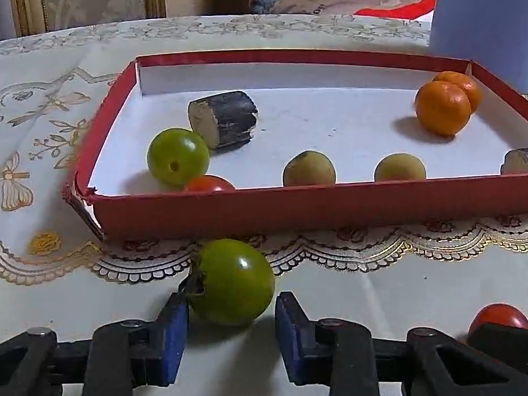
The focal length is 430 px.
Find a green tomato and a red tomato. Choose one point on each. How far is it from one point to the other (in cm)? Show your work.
Green tomato: pixel (177, 155), depth ≈ 22.8 cm
Red tomato: pixel (208, 186), depth ≈ 20.7 cm
Offset across the image ≈ 2.5 cm
Depth offset = 22.8 - 20.7 = 2.1 cm
Total distance = √(offset across the image² + depth offset²) = √(2.5² + 2.1²) = 3.3 cm
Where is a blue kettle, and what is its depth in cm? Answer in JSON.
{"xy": [495, 16], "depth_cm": 36.6}
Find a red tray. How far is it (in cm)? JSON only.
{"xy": [337, 104], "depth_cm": 33.5}
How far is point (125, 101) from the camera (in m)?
0.306
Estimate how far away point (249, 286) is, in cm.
14.9
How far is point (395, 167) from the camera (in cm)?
22.4
